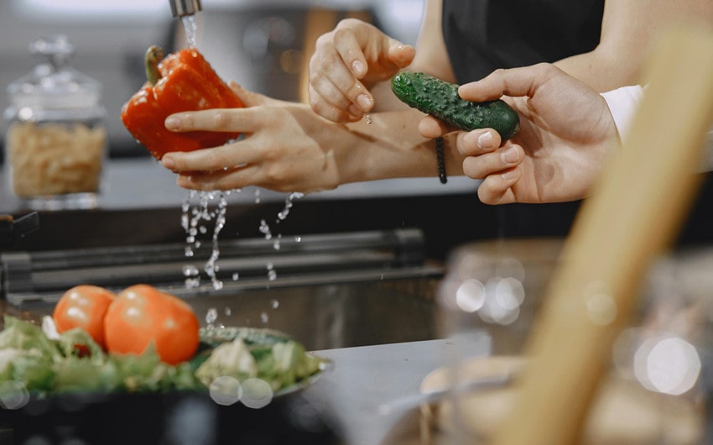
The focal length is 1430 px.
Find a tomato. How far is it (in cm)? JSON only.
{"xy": [151, 324], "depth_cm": 100.6}
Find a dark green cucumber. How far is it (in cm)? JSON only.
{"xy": [453, 104], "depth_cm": 114.6}
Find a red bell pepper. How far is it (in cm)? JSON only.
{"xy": [176, 96], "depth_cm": 131.0}
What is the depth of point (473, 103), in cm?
114.6
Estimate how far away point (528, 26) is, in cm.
146.2
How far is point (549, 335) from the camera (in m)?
0.653
